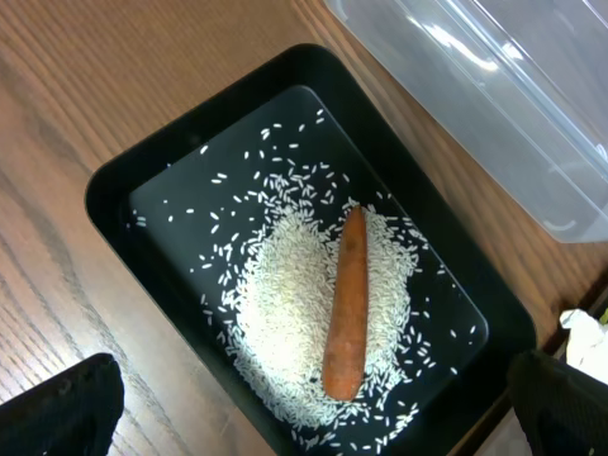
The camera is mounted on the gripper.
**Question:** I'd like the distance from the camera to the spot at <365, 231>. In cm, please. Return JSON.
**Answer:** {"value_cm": 28.9}

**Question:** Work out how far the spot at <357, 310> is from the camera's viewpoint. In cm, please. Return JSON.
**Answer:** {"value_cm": 27.1}

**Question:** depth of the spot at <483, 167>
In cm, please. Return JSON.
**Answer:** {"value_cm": 33.7}

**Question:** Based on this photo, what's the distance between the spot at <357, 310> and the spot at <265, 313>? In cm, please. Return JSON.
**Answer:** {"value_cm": 6.3}

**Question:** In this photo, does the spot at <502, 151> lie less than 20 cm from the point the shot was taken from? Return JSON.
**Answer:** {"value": false}

